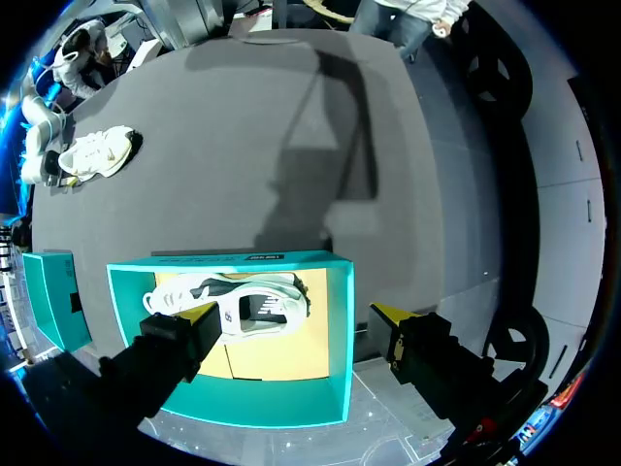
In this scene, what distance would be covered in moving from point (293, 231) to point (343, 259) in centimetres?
14.9

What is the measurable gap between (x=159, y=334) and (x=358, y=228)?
361 millimetres

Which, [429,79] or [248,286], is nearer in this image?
[248,286]

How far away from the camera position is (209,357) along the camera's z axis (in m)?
0.348

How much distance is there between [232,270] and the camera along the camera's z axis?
225 mm

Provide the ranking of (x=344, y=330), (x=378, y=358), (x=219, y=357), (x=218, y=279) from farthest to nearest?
1. (x=378, y=358)
2. (x=219, y=357)
3. (x=218, y=279)
4. (x=344, y=330)

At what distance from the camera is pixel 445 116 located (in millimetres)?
1150

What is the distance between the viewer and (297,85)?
0.373 metres

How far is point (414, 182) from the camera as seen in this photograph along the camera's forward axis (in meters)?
0.389

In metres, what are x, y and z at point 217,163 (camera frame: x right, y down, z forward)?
(-0.164, -0.132, 0.362)

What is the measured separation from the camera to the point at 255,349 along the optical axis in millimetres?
356

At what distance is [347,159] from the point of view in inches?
14.90

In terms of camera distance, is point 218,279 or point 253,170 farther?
point 253,170

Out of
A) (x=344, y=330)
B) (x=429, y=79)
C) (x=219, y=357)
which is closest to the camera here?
(x=344, y=330)

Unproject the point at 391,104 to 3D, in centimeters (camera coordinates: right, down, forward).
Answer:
(21.2, -30.1, 38.7)

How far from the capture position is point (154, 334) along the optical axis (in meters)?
0.061

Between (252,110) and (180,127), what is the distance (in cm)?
16.8

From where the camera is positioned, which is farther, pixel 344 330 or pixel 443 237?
pixel 443 237

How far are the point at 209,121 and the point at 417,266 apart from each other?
543mm

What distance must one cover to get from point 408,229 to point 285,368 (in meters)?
0.385

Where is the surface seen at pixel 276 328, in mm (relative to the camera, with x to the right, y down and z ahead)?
(-38, 141, 273)

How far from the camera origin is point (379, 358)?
14.84 inches

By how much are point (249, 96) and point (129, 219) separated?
0.387 meters
